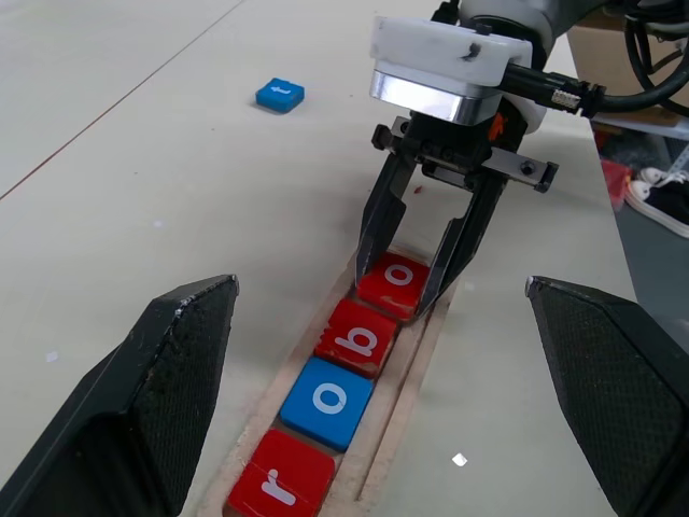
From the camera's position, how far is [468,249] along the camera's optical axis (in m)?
0.20

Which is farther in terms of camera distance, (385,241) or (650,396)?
(385,241)

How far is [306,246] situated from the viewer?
24.8 cm

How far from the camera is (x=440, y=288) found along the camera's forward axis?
201 millimetres

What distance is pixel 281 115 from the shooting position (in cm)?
34.0

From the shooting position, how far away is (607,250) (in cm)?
25.6

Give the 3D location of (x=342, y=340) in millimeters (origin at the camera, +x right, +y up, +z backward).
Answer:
(-1, -37, -198)

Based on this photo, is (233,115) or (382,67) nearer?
(382,67)

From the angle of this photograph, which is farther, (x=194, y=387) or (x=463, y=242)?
(x=463, y=242)

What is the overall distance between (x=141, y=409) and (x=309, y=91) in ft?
1.15

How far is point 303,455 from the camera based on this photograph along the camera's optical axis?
0.16 m

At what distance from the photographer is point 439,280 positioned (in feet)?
0.66

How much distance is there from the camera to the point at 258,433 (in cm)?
17.3

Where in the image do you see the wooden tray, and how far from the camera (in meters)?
[415, 357], 0.201 meters

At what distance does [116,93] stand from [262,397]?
0.30 meters

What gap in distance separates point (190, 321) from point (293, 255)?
0.555 feet

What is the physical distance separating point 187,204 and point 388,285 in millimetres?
139

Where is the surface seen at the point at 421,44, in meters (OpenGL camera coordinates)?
(0.024, 0.068, -0.132)
